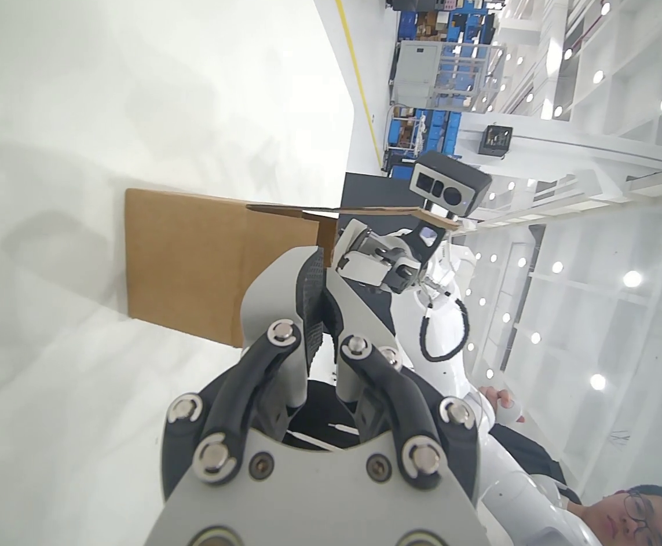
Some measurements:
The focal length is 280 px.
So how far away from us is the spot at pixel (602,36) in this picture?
458.6 cm

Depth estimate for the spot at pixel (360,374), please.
7.9 cm

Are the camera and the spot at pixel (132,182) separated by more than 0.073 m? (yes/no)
yes

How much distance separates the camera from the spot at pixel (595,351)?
471.4 cm

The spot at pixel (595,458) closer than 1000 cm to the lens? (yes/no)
yes

